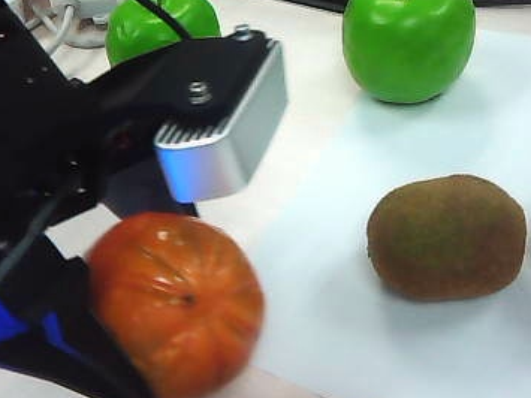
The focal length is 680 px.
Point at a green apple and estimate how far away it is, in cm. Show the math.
Position in the image: (409, 20)
Edges: (343, 36), (473, 36)
Size in the image = 473 − 343 = 130 px
Actual size ≈ 7.6 cm
Distance from the camera = focal length × actual size / size in the image = 680 × 7.6 / 130 = 39.8 cm
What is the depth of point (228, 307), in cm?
25.7
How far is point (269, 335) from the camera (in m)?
0.330
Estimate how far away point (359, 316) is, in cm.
32.8
